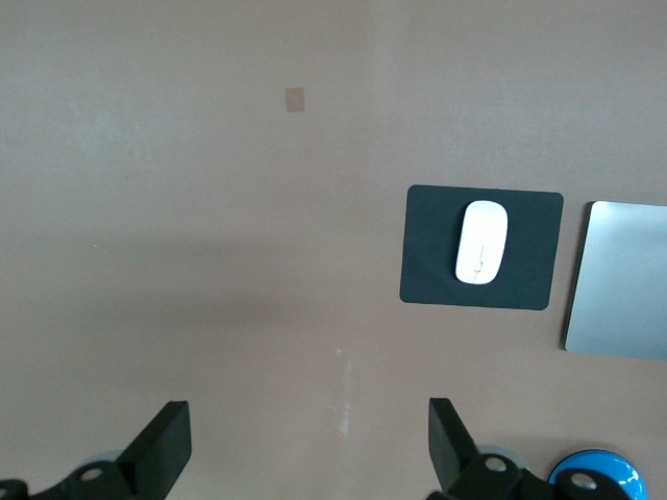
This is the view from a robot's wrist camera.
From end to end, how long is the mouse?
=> ~4.3in
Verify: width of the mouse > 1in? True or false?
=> True
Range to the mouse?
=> ~20.4in
